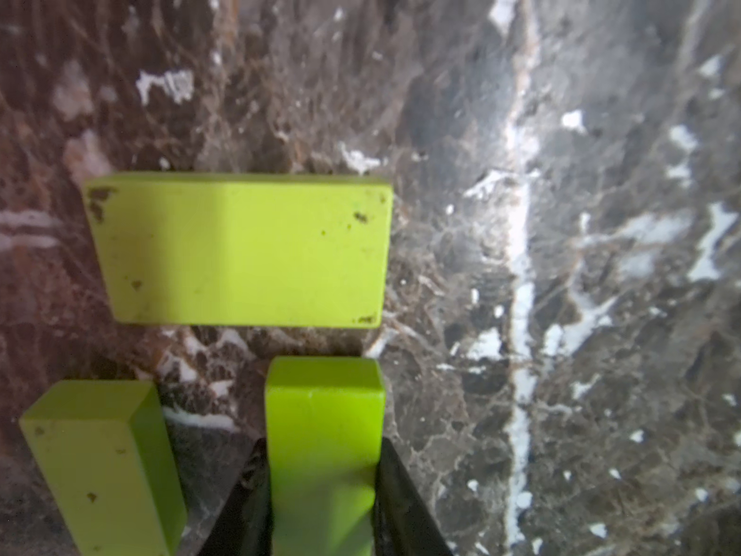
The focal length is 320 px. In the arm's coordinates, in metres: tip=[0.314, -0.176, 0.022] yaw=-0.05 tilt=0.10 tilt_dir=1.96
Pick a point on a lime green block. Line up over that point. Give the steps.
Lime green block: pixel (322, 442)
Spot straight below the gripper: (325, 454)
Offset right in the image: about 0.000 m
Offset up in the image: about 0.018 m
Image right, in the arm's axes = (cos(yaw), sin(yaw)) = (cos(-0.05), sin(-0.05)) = (0.999, -0.050)
Image up, in the arm's axes = (-sin(yaw), cos(yaw)) = (0.050, 0.999)
Move = offset right * image right + offset up * image up = 0.000 * (0.999, -0.050) + 0.018 * (0.050, 0.999) = (0.001, 0.018) m
New position = tip + move = (0.314, -0.176) + (0.001, 0.018) = (0.315, -0.158) m
Distance to move = sqrt(0.001^2 + 0.018^2) = 0.018 m
Lined up to begin with (within 0.02 m)? 0.018 < 0.02, so yes
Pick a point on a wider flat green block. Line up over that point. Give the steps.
Wider flat green block: pixel (239, 248)
Spot straight below the gripper: (325, 454)
Offset right in the image: about -0.017 m
Offset up in the image: about 0.063 m
Image right, in the arm's axes = (cos(yaw), sin(yaw)) = (cos(-0.05), sin(-0.05)) = (0.999, -0.050)
Image up, in the arm's axes = (-sin(yaw), cos(yaw)) = (0.050, 0.999)
Move = offset right * image right + offset up * image up = -0.017 * (0.999, -0.050) + 0.063 * (0.050, 0.999) = (-0.014, 0.064) m
New position = tip + move = (0.314, -0.176) + (-0.014, 0.064) = (0.300, -0.112) m
Distance to move = sqrt((-0.014)^2 + 0.064^2) = 0.066 m
Lined up to begin with (within 0.02 m)? 0.066 >= 0.02, so no
